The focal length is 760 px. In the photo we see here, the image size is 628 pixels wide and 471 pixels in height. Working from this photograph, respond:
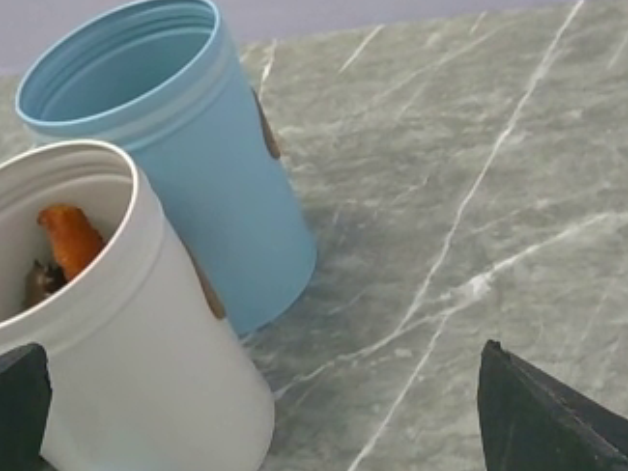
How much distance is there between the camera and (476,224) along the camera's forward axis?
1.418ft

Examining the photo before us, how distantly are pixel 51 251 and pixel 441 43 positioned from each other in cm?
34.3

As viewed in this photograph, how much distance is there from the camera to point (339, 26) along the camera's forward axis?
63.1cm

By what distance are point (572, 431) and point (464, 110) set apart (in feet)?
1.405

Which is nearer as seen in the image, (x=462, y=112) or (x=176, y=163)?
(x=176, y=163)

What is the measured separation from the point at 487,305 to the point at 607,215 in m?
0.084

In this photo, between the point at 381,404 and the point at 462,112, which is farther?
the point at 462,112

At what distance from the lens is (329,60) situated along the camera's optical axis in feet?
1.972

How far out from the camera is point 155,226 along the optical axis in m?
0.283

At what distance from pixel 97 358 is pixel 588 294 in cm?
23.9

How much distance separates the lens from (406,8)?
60.4 cm

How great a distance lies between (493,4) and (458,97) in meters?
0.108

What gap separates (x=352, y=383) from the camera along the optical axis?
0.380 m

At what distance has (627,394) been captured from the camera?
13.13 inches

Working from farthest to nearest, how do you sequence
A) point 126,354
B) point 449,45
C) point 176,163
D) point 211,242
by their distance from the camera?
point 449,45, point 211,242, point 176,163, point 126,354

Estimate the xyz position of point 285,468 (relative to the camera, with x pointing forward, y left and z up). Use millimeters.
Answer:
(356, 14, -111)

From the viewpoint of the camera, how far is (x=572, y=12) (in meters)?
0.550

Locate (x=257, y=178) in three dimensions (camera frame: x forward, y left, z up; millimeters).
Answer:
(387, 29, 29)

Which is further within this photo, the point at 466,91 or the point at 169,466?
the point at 466,91

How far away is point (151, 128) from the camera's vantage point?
13.08 inches

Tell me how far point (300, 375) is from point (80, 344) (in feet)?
0.497

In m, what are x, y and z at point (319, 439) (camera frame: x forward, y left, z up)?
(0.361, -0.003, -0.098)

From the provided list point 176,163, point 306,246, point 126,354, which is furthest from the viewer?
point 306,246
